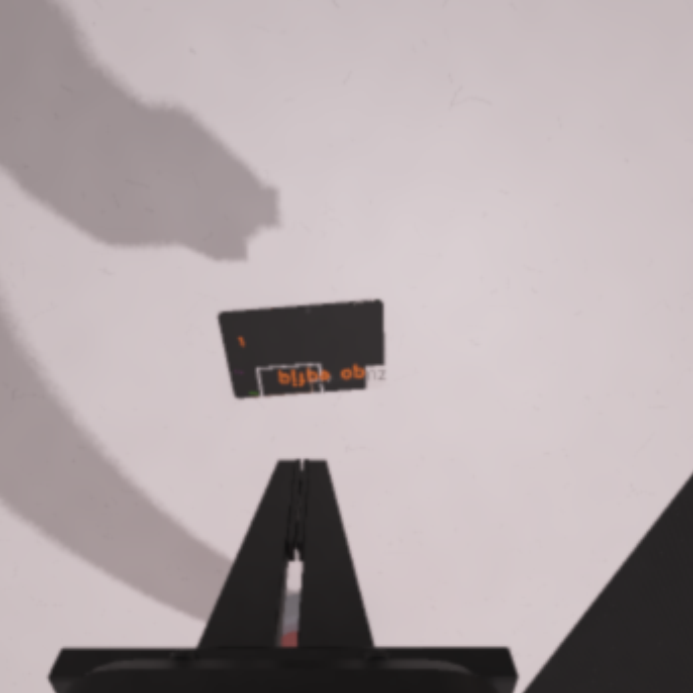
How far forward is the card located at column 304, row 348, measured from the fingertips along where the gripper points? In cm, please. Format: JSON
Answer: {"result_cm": 11.0}
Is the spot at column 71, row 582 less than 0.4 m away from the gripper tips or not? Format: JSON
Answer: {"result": true}
